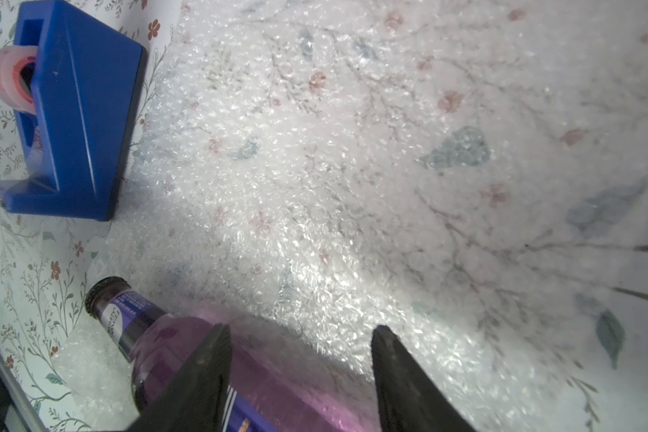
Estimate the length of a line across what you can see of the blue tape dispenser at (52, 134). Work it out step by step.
True size ≈ 14.5 cm
Endpoints: (35, 214), (79, 9)
Apparent size = √((79 − 35)² + (214 − 9)²) = 210 px
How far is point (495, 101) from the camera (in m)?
0.131
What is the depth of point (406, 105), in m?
0.148
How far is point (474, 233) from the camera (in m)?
0.131
